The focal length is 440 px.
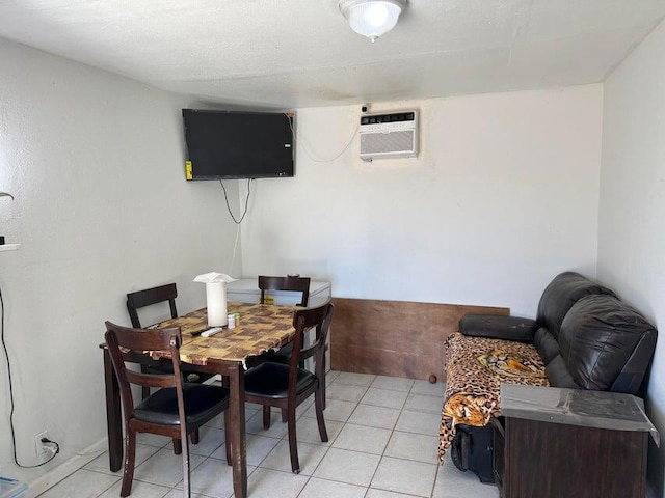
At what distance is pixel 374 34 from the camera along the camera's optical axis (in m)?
1.95

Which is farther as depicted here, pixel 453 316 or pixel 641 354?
pixel 453 316

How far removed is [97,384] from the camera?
264cm

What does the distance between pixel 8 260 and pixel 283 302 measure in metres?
1.88

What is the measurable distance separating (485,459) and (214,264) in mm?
2542

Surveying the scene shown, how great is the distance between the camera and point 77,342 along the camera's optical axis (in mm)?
2514

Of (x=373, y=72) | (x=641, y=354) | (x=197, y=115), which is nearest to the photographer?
(x=641, y=354)

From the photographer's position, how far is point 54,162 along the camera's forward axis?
7.84 feet

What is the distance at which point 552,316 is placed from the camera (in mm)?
2838

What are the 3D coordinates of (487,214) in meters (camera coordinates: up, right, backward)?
(0.27, 1.22, -3.49)

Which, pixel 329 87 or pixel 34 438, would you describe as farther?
pixel 329 87

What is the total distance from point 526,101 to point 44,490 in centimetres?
392

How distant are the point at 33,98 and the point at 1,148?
34 cm

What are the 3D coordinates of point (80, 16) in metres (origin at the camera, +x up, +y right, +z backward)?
(1.00, -1.08, -1.91)

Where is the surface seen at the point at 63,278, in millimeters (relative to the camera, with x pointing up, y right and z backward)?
(-163, -1477, -2436)

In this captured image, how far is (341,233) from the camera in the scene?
392 cm

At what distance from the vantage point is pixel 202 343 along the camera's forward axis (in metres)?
2.33

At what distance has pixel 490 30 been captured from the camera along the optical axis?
217 centimetres

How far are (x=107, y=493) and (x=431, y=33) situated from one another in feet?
9.33

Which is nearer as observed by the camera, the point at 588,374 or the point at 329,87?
the point at 588,374

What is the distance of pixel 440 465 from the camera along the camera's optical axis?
8.08 ft

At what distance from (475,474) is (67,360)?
2305 mm

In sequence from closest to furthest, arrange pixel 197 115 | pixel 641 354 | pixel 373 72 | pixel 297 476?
pixel 641 354 → pixel 297 476 → pixel 373 72 → pixel 197 115
